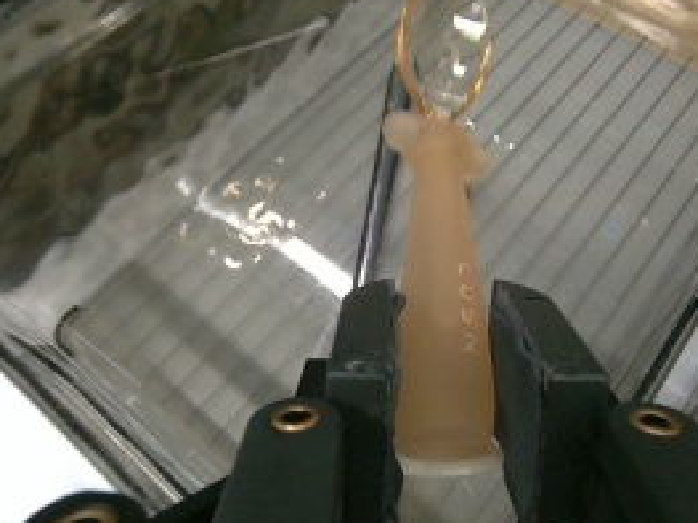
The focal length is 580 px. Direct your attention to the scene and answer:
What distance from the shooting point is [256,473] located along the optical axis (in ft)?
0.190

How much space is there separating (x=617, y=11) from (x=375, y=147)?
0.123 metres

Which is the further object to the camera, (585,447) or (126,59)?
(126,59)

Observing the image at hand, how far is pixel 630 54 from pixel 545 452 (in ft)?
0.719

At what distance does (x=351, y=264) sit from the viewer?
0.197m

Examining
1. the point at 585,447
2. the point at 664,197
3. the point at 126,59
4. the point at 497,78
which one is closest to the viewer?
the point at 585,447

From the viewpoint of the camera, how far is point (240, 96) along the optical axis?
219mm

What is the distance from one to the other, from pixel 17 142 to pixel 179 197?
0.186 feet

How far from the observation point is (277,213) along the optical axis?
0.209 metres

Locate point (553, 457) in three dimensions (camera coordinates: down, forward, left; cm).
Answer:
(2.4, 6.9, -2.5)

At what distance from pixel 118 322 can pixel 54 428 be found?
0.037 meters

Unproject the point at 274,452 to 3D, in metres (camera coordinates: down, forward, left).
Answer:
(0.020, 0.061, 0.008)

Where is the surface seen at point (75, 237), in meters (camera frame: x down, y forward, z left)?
(-0.008, 0.210, 0.096)

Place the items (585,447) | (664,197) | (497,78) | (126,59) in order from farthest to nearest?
(497,78) > (664,197) > (126,59) > (585,447)

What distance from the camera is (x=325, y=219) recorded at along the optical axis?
0.207m

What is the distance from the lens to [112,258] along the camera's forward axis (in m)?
0.206

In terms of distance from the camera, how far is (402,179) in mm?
212

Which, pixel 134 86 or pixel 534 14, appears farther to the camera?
pixel 534 14

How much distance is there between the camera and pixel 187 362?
7.31 inches

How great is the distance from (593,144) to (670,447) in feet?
0.578

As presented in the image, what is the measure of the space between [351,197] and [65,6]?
10.2 centimetres

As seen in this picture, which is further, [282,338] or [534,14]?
[534,14]

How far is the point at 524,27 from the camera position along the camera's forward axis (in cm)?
24.6
